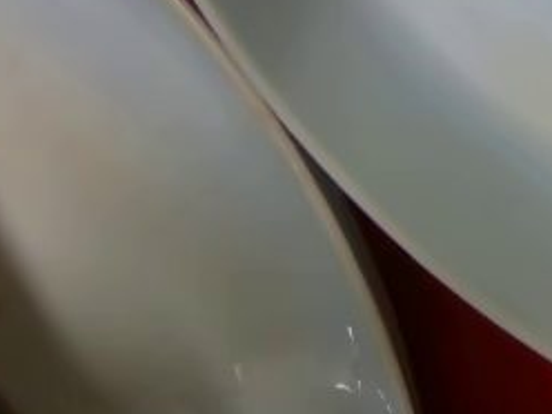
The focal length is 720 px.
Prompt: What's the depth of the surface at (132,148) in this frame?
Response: About 10.4 cm

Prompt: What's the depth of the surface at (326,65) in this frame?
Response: About 8.3 cm

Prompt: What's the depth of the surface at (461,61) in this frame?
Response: About 7.8 cm

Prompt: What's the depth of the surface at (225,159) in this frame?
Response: About 9.6 cm

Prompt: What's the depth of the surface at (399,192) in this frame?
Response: About 8.2 cm

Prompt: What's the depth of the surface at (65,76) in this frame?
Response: About 10.6 cm

